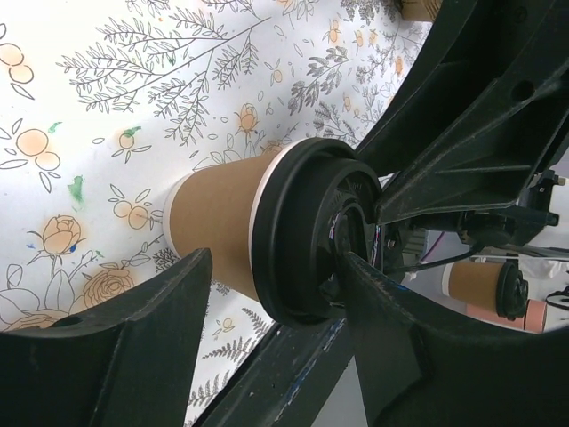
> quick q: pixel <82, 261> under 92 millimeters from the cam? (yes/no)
no
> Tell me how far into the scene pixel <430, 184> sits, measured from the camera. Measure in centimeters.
around 16.9 centimeters
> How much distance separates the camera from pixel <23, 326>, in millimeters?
around 158 millimeters
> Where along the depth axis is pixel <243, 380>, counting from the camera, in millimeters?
around 268 millimeters
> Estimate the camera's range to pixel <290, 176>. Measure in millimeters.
around 137 millimeters
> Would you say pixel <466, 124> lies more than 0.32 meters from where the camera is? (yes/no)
no
